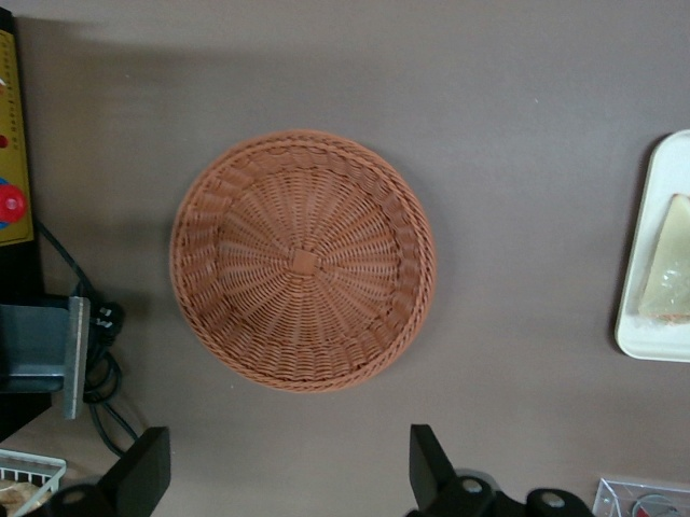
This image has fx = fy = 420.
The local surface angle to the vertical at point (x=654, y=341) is 90°.
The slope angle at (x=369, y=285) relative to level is 1°.
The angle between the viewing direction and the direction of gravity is 11°.
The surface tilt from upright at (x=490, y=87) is 90°.
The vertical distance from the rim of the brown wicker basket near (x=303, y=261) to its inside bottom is 43 mm.
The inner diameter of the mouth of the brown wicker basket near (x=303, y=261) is 273 mm.
